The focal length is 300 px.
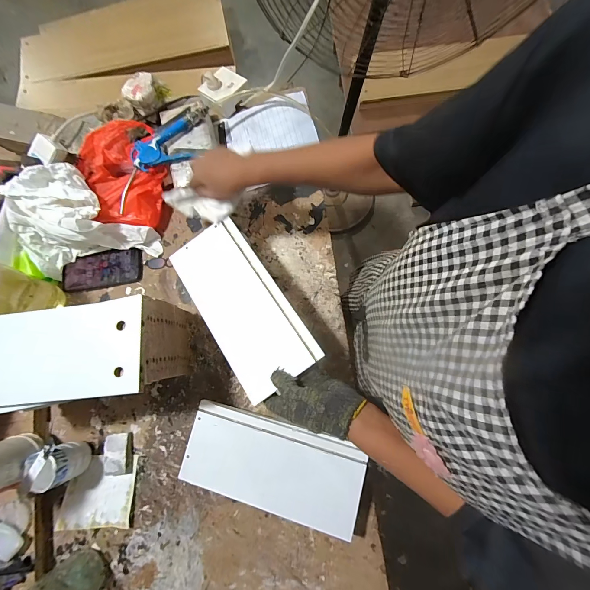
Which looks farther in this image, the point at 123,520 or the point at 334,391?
the point at 123,520

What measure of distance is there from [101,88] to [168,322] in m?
1.254

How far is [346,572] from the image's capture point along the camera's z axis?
49.0 centimetres

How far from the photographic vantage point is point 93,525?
0.532 metres

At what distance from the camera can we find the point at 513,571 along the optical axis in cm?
27.0

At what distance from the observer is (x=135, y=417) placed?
0.585 meters

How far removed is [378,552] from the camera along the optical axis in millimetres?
494

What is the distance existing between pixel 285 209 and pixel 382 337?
40.6 cm

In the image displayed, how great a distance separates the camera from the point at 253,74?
166.5 centimetres

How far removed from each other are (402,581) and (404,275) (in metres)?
1.342

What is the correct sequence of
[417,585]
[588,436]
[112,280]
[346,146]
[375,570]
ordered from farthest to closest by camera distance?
[417,585]
[112,280]
[375,570]
[346,146]
[588,436]

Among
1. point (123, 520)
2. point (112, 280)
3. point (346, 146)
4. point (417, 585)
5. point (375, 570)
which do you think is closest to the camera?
point (346, 146)

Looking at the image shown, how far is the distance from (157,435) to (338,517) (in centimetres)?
35.3

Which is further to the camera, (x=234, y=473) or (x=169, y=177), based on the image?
(x=169, y=177)

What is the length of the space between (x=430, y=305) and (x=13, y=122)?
0.878 metres

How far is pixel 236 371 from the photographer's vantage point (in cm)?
47.4

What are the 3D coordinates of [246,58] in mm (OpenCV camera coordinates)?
(-263, -1302, 1632)

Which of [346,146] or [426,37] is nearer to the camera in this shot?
[346,146]

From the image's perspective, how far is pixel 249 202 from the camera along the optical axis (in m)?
0.651

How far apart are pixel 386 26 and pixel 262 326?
2.350ft

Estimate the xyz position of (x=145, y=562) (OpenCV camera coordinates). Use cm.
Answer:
(-25.7, 46.1, 52.5)

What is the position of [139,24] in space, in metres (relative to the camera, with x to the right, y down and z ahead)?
(-0.682, -1.188, 1.308)

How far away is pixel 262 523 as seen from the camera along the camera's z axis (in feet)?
1.714
